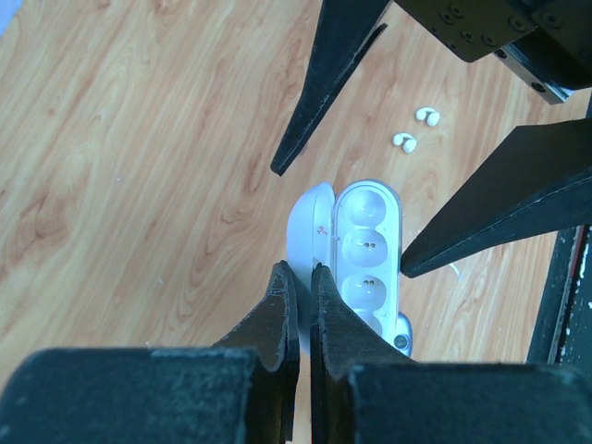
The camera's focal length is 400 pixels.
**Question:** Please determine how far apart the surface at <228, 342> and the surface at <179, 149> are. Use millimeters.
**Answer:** 420 millimeters

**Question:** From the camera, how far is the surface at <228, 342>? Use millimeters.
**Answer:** 79 millimeters

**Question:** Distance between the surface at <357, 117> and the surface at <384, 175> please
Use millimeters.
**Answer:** 78 millimeters

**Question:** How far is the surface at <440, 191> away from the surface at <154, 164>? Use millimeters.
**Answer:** 336 millimeters

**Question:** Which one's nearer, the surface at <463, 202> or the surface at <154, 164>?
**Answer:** the surface at <463, 202>

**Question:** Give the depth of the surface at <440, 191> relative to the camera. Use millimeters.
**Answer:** 471 millimeters

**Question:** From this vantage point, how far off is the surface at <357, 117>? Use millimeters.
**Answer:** 485 millimeters

